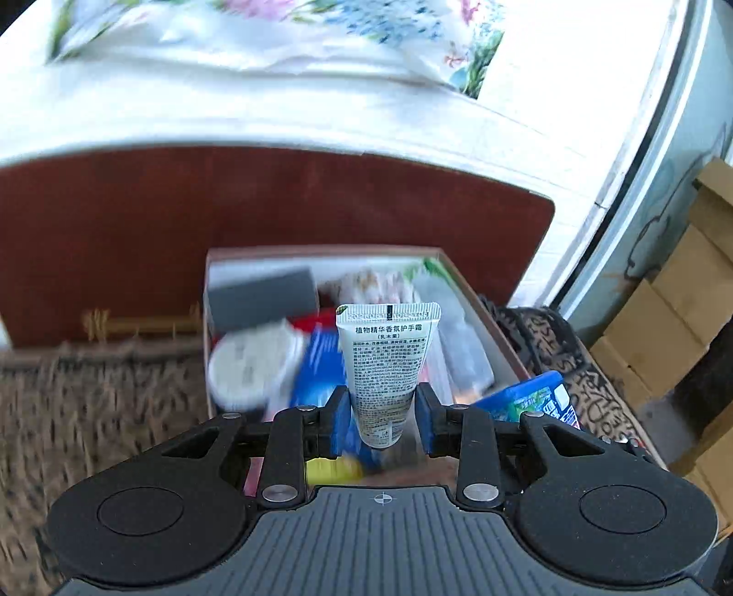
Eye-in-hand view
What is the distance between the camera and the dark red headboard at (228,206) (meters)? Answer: I'd say 0.317 m.
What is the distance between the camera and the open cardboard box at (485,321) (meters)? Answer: I'd say 0.385 m.
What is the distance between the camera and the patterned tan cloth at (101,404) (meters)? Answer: I'd say 0.276 m.
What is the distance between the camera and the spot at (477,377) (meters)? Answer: I'd say 0.309 m.
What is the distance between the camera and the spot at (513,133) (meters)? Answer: I'd say 0.423 m.
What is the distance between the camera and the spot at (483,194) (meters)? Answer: I'd say 0.432 m.
